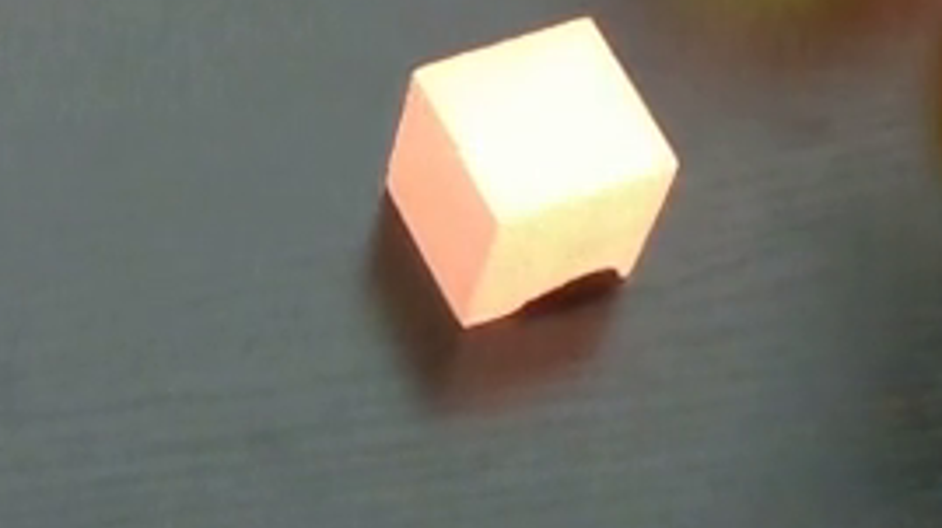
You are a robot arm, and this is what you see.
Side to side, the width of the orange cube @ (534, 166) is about 52mm.
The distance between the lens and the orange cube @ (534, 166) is 388mm.
